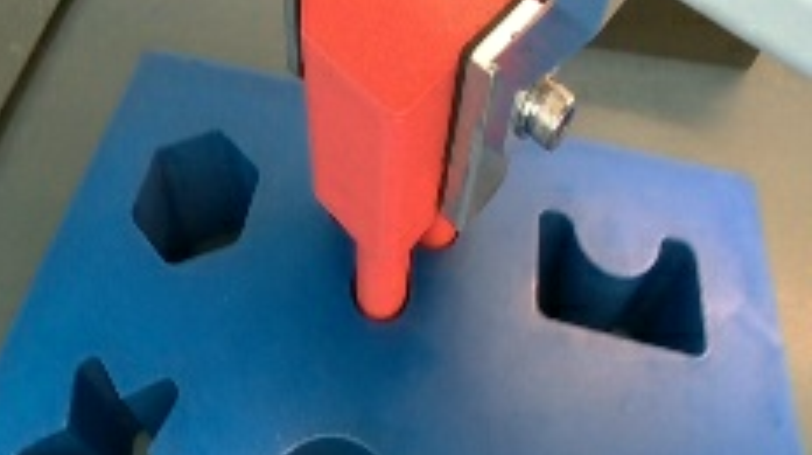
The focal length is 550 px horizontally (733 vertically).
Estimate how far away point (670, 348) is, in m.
0.182
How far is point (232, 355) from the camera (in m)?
0.160
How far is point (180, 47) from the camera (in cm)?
29.0
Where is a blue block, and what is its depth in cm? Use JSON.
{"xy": [579, 404], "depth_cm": 15.3}
